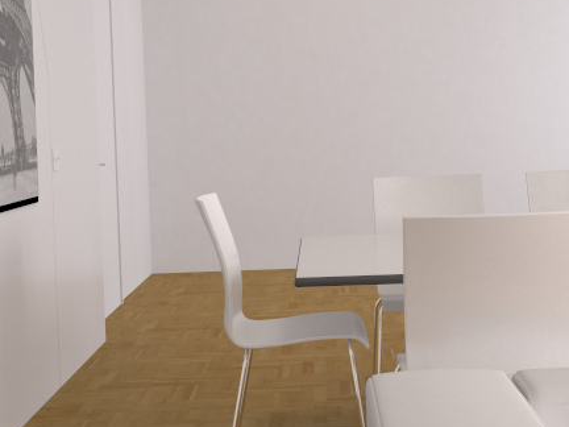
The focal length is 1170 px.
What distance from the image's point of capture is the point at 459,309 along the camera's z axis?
3082mm

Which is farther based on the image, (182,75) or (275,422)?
(182,75)

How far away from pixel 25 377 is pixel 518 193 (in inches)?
216

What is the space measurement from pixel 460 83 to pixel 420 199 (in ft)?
14.8

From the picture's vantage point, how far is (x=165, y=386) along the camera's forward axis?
539 centimetres

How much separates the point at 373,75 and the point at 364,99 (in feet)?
0.67

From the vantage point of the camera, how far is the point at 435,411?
1.30 metres

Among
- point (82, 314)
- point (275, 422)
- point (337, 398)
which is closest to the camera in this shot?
point (275, 422)

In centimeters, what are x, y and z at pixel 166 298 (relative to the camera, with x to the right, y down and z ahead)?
(-81, 58, 813)

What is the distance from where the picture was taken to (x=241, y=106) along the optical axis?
371 inches

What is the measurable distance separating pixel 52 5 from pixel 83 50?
2.40ft

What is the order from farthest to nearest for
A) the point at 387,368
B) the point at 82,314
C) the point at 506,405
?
the point at 82,314
the point at 387,368
the point at 506,405

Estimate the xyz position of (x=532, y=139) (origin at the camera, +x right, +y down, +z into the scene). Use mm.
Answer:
(1995, -600, 9365)

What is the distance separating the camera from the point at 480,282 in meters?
3.05

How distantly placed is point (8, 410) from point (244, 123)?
16.8 feet

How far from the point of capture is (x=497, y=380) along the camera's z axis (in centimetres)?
146

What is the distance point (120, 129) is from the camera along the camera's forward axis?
27.0 ft

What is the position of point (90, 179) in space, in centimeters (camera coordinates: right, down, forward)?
(-104, -18, 627)

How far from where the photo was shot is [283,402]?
5.00 meters

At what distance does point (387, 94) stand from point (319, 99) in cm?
55

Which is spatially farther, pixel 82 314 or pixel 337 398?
pixel 82 314

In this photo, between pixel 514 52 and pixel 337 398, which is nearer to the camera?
pixel 337 398

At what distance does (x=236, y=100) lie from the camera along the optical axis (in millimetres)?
9409
